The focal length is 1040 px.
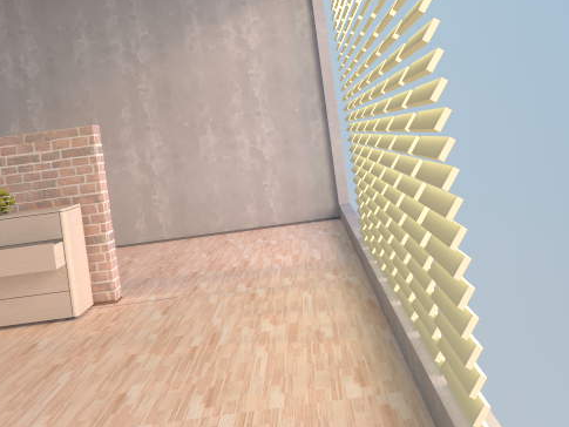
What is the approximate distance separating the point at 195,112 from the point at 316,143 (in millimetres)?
1174

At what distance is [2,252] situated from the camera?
551 cm

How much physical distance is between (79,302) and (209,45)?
443cm

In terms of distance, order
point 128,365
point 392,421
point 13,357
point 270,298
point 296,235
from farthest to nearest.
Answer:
point 296,235 > point 270,298 > point 13,357 > point 128,365 > point 392,421

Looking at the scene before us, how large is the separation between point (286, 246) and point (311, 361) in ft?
13.3

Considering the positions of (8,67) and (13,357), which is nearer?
(13,357)

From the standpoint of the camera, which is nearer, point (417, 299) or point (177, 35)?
point (417, 299)

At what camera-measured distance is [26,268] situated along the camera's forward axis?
5.52 metres

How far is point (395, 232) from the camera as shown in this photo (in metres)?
3.76

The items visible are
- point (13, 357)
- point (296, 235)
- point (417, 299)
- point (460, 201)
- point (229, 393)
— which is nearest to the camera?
point (460, 201)

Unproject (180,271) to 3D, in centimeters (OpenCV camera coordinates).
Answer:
(-73, 40, 732)

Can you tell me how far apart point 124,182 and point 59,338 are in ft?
15.4

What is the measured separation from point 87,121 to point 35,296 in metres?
4.26

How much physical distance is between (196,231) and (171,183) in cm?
51

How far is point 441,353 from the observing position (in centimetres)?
291

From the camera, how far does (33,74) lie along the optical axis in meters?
9.74

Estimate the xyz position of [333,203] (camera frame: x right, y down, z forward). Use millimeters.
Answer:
(464, -96, 9794)

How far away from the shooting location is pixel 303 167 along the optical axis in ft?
32.1

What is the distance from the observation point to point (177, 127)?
32.0 ft

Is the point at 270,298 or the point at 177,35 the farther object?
the point at 177,35

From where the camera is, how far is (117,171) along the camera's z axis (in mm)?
9798

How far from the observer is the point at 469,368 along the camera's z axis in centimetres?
226

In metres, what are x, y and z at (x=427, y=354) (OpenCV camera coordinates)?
(0.43, 0.43, 3.18)
